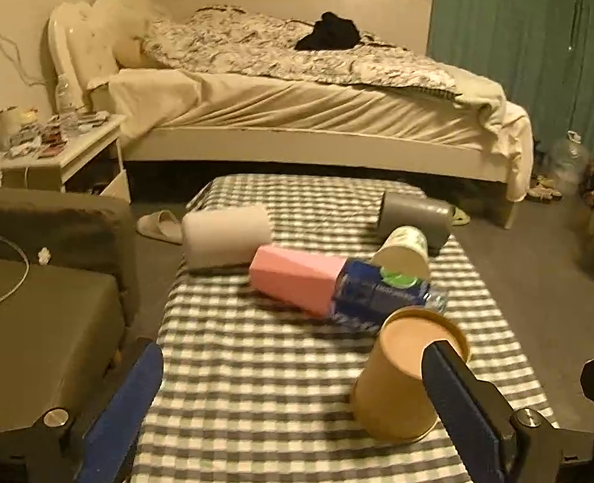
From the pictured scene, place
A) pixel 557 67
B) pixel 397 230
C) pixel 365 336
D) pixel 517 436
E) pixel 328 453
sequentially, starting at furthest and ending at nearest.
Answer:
1. pixel 557 67
2. pixel 397 230
3. pixel 365 336
4. pixel 328 453
5. pixel 517 436

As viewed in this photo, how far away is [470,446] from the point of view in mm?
72

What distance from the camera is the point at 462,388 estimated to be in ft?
0.27

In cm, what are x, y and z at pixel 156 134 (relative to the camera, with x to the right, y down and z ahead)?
(-55.2, -42.4, 130.7)

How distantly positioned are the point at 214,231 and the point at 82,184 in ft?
3.42

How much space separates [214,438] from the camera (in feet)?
0.83

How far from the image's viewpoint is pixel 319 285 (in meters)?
0.35

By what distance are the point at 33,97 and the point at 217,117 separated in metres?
0.76

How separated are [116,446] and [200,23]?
2.13m

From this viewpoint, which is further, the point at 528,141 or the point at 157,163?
the point at 157,163

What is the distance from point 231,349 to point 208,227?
0.460 feet

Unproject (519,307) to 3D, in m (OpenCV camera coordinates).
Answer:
(0.821, 0.240, 1.135)

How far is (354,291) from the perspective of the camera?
336mm

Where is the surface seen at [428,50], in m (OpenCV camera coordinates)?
(1.054, -1.534, 2.476)

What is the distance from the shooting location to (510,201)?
1514mm

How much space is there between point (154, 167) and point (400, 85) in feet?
4.01

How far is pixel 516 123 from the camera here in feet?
4.31

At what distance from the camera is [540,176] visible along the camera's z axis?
206.3cm

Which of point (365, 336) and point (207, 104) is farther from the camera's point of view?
point (207, 104)

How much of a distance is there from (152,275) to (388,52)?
1.62 m

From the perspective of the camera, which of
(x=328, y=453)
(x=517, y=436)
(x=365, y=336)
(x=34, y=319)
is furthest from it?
(x=34, y=319)

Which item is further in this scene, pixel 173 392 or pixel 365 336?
pixel 365 336

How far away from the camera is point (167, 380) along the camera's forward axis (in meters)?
0.29
